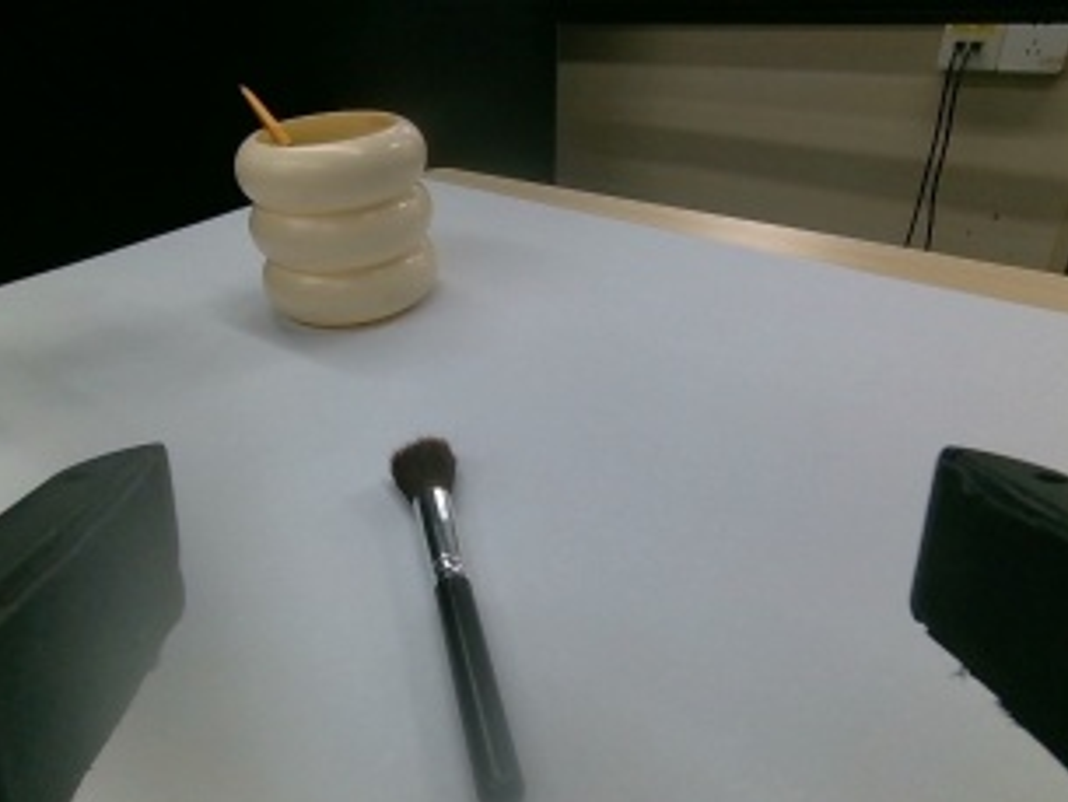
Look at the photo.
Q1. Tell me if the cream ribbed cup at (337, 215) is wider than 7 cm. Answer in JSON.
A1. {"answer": true}

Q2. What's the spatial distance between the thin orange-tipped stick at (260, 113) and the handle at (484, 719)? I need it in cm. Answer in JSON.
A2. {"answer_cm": 35.1}

